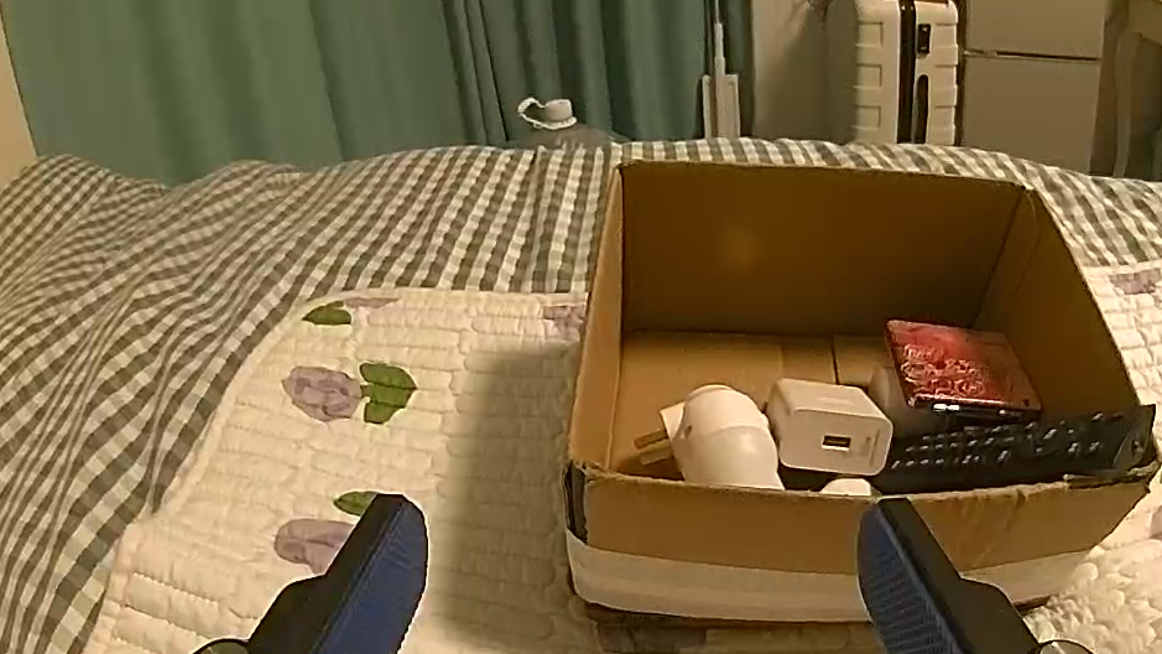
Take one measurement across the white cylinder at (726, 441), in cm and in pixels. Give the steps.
Real span: about 4.2 cm
Endpoints: (675, 456), (769, 429)
Apparent span = sqrt((769 - 675)^2 + (456 - 429)^2) = 98 px
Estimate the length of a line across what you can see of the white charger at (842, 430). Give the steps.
Real span: about 5.6 cm
Endpoints: (770, 421), (892, 437)
Apparent span = sqrt((892 - 770)^2 + (437 - 421)^2) = 123 px
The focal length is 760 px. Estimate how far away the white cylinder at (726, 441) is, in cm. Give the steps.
Depth = focal length * real span / apparent span = 760 * 4.2 / 98 = 32.6 cm
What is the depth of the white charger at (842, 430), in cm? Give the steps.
Depth = focal length * real span / apparent span = 760 * 5.6 / 123 = 34.6 cm
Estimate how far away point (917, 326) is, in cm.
37.3
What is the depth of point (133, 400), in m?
0.349
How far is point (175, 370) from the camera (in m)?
0.372
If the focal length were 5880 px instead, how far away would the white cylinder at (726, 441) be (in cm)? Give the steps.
Depth = focal length * real span / apparent span = 5880 * 4.2 / 98 = 252.0 cm
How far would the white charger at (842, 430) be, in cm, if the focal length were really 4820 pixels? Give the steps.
Depth = focal length * real span / apparent span = 4820 * 5.6 / 123 = 219.4 cm
